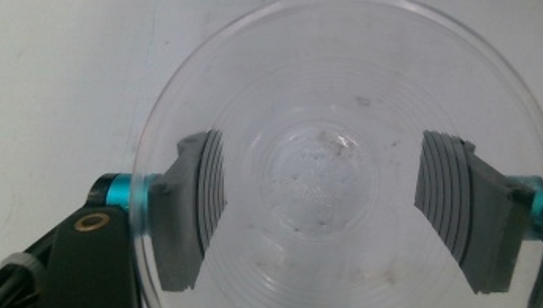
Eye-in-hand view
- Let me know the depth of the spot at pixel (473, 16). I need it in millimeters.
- 199 mm
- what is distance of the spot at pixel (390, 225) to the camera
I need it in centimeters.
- 17.6 cm
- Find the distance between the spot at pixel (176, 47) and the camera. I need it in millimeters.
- 219 mm
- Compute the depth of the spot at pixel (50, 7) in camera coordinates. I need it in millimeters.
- 238 mm
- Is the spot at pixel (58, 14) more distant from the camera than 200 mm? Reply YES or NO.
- YES
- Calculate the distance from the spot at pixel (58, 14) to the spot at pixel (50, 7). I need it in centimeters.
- 0.9 cm
